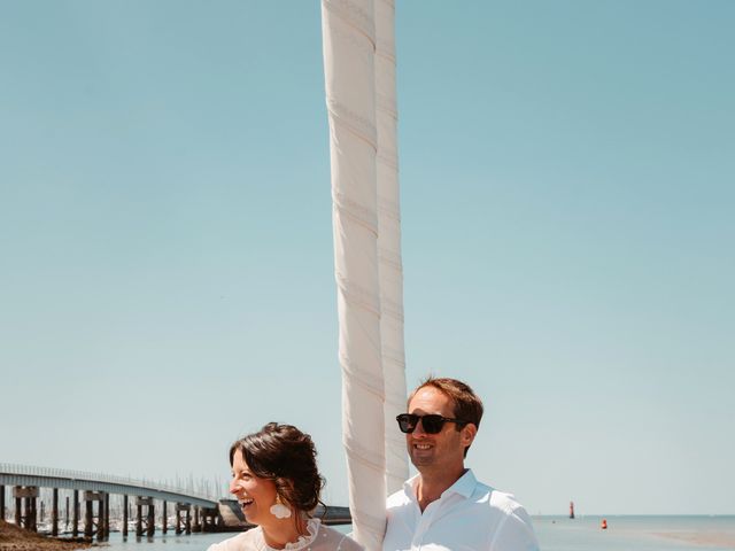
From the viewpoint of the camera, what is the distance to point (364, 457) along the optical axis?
15.5 ft

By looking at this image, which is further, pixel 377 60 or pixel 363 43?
pixel 377 60

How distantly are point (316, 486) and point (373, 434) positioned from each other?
0.83m

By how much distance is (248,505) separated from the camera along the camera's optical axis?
381cm

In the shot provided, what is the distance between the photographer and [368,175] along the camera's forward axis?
15.9ft

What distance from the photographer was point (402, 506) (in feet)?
15.5

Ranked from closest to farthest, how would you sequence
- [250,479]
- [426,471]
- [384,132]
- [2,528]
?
1. [250,479]
2. [426,471]
3. [384,132]
4. [2,528]

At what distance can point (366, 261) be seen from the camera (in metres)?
4.77

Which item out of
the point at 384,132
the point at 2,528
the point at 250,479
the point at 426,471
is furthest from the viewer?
the point at 2,528

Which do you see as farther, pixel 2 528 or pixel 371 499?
pixel 2 528

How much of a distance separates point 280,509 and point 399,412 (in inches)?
71.8

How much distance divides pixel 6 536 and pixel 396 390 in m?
51.8

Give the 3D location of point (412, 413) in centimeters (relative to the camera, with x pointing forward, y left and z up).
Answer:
(455, -20, -62)

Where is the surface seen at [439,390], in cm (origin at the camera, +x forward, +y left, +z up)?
(457, -32, -52)

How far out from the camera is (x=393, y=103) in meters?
6.30

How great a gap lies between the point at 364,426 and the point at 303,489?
2.85ft

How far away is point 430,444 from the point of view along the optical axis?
451 cm

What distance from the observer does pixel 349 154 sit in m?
4.82

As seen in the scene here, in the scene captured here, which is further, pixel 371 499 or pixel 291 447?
pixel 371 499

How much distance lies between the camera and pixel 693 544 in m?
74.1

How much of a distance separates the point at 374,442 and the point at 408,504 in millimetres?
324

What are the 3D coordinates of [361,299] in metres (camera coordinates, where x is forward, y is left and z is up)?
(4.76, 0.03, -0.11)

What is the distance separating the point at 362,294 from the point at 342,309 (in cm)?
12
